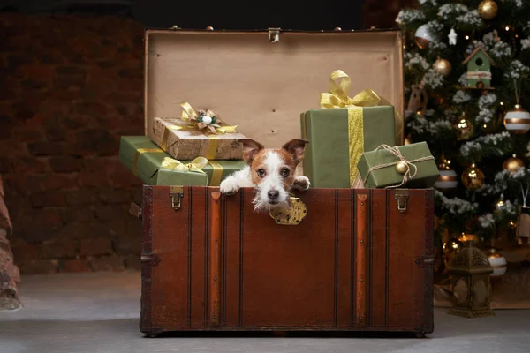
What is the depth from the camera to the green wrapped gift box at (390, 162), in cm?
353.9
